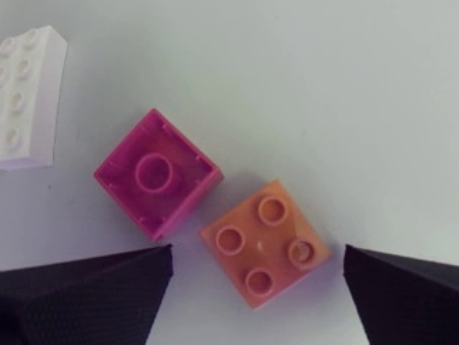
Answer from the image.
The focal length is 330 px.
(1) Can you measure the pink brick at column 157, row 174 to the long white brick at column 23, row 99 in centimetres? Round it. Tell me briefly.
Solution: Somewhere around 7 cm.
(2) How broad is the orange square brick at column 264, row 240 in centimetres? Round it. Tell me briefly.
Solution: About 3 cm.
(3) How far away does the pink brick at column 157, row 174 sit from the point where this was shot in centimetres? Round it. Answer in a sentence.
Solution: It's about 11 cm away.
